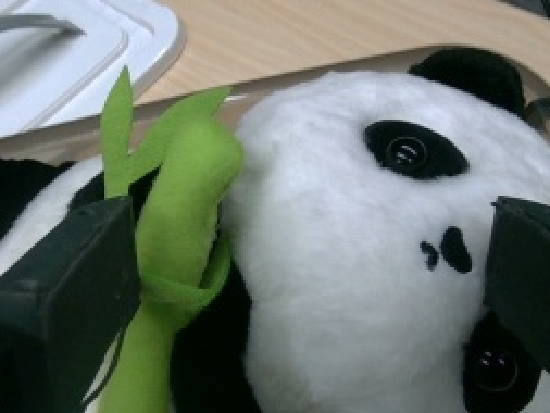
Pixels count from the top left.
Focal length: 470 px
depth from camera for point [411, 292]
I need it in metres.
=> Looks like 0.098 m.
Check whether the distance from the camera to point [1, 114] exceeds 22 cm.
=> yes
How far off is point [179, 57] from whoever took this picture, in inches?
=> Estimated at 14.1 in.
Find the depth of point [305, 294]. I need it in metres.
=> Maybe 0.105 m.
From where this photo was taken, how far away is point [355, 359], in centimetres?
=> 10.2 cm.
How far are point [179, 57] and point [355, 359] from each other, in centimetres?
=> About 30.8 cm.
